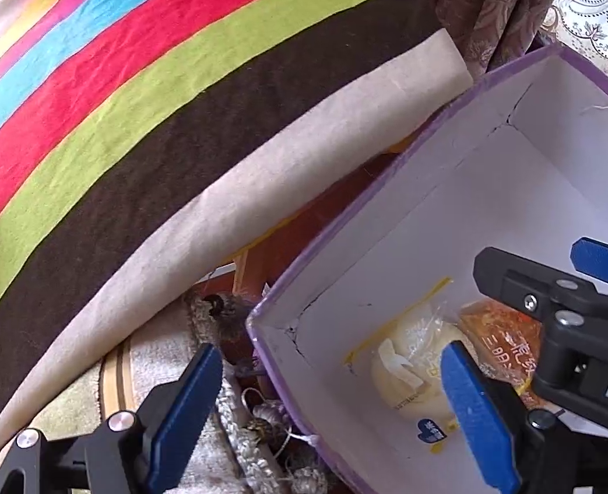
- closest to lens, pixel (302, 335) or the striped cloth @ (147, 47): The striped cloth @ (147, 47).
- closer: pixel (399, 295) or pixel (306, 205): Pixel (306, 205).
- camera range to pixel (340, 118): 5.6 in.
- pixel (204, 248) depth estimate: 5.2 in.
